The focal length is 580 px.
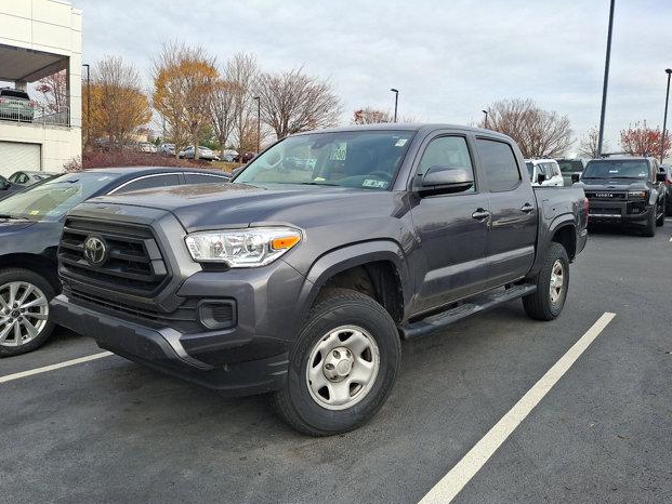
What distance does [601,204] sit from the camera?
13.5 meters

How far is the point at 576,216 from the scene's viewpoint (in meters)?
6.06

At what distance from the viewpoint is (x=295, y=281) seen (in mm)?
2926

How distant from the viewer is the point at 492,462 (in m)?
3.05

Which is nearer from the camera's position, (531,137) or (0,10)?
(0,10)

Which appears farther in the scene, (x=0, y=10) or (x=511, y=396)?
(x=0, y=10)

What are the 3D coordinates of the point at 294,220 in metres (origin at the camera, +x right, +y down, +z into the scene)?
(-0.22, -0.17, 3.04)

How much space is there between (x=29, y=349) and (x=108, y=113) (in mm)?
29926

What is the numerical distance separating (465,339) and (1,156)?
24.2 metres

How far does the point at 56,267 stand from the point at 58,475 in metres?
2.41

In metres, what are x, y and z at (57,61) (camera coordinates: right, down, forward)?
(-12.25, -8.41, 25.28)

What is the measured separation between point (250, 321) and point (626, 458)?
215 cm

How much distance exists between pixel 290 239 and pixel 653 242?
1186 cm

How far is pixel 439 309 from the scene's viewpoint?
4.30m

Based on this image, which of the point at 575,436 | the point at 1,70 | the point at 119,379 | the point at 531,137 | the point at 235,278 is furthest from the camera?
the point at 531,137

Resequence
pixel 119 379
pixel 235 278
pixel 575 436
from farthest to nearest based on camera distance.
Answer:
pixel 119 379 > pixel 575 436 > pixel 235 278

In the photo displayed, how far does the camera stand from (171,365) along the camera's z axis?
2.91m

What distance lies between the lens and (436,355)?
15.7ft

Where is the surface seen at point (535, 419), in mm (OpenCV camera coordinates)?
(1235, 1037, 3574)

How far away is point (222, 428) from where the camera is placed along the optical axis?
11.3 ft

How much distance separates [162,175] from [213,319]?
353cm

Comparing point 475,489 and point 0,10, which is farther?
point 0,10

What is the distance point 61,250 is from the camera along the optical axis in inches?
144
